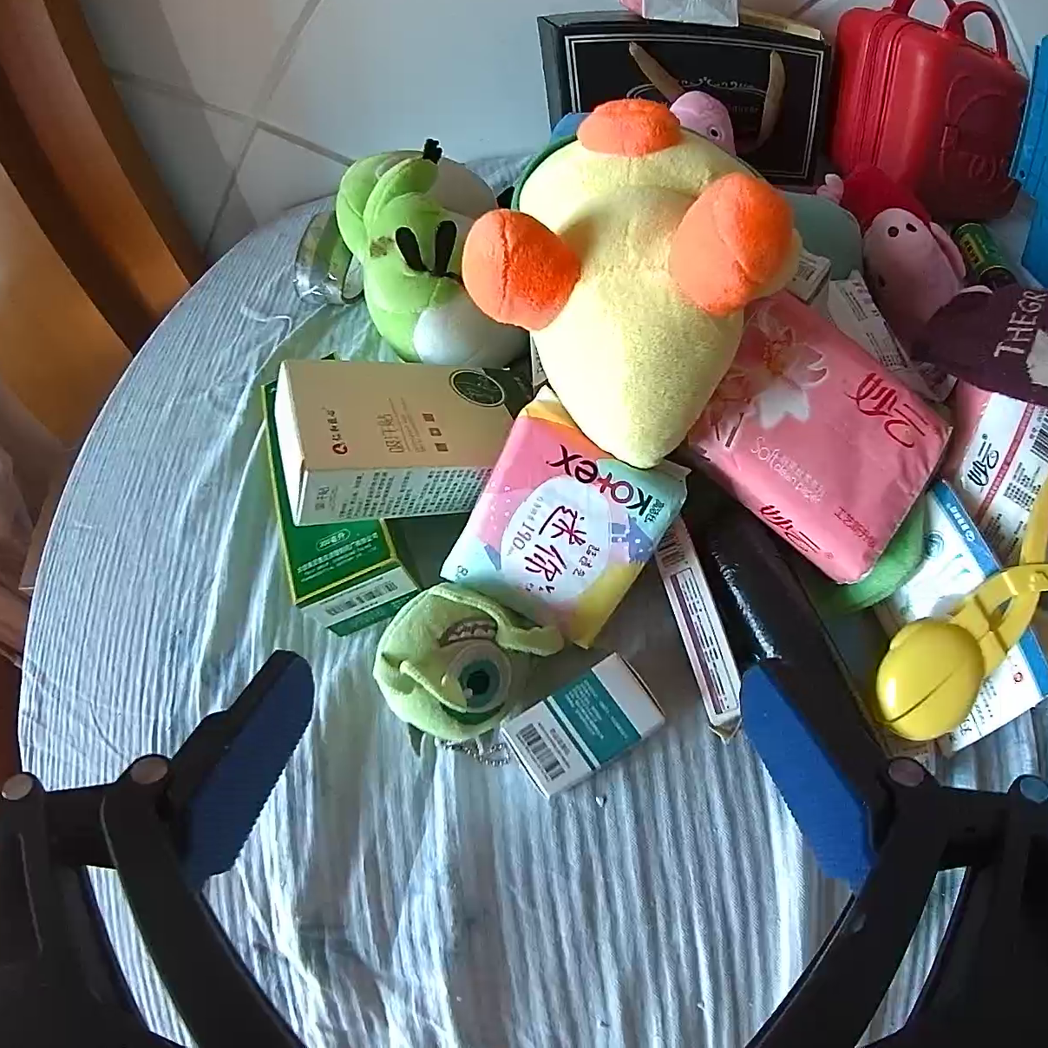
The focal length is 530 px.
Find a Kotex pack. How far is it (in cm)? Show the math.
Pixel: (566, 527)
Edge pixels: (489, 479), (644, 566)
Size in pixels = sqrt((644 - 489)^2 + (566 - 479)^2) = 178 px
Physical size ≈ 7.1 cm
Distance = focal length * physical size / size in pixels = 530 * 7.1 / 178 = 21.1 cm
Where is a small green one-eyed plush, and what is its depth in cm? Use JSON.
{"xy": [460, 665], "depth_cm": 20.1}
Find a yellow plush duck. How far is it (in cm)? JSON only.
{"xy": [633, 285], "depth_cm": 15.6}
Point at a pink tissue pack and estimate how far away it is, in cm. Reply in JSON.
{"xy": [817, 433], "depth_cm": 19.1}
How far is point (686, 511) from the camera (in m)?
0.238
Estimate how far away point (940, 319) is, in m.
0.206
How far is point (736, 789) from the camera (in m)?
0.205
